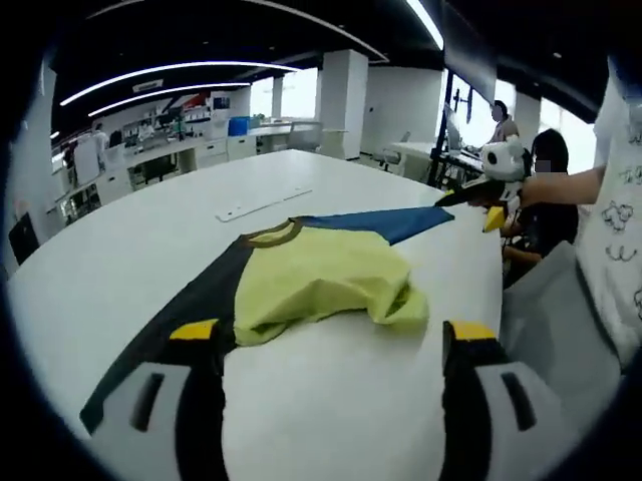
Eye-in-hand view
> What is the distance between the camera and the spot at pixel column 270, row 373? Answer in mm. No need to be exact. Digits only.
190
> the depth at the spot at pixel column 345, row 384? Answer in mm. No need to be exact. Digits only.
187
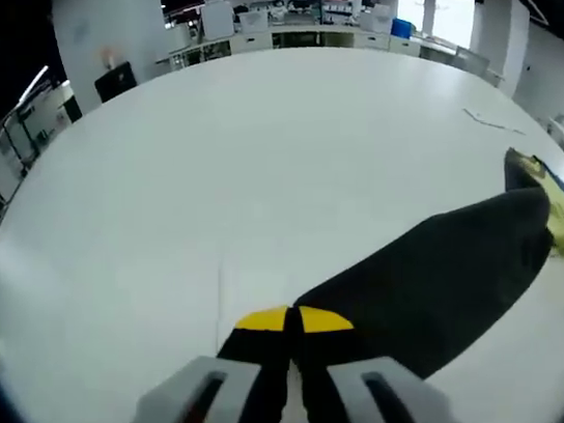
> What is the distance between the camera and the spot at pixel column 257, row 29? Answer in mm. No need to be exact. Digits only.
1525
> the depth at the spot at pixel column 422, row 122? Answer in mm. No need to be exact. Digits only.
260
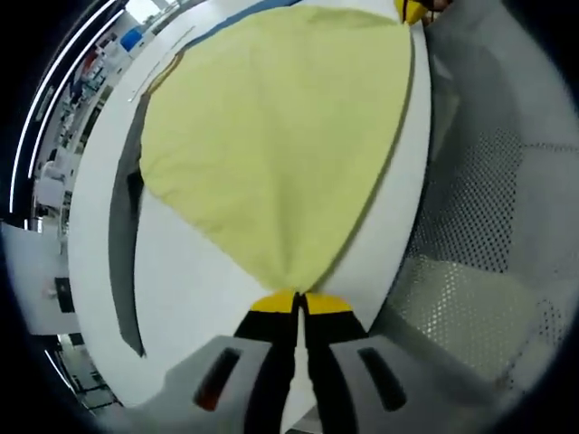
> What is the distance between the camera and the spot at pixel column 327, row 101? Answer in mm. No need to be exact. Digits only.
149
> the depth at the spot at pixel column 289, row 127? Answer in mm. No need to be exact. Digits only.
153
